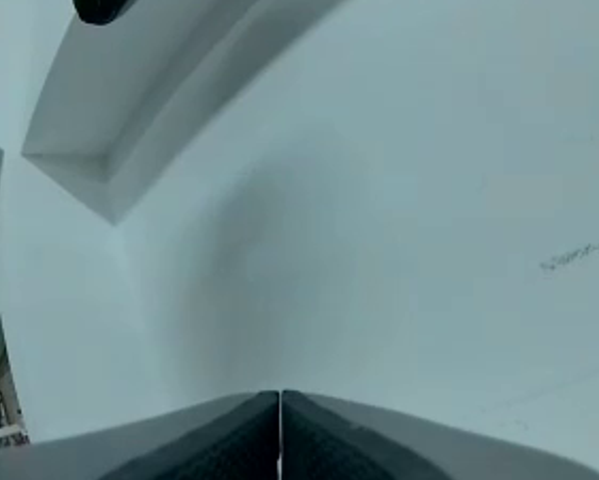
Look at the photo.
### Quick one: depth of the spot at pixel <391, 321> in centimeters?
about 25.8 centimeters

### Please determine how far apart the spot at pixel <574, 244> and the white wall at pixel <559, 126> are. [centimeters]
about 7.9 centimeters

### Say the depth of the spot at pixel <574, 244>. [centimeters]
about 18.0 centimeters

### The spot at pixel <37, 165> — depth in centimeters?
about 45.7 centimeters

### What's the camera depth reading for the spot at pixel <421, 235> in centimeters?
about 24.2 centimeters

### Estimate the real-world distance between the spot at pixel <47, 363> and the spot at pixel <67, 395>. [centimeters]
about 5.4 centimeters

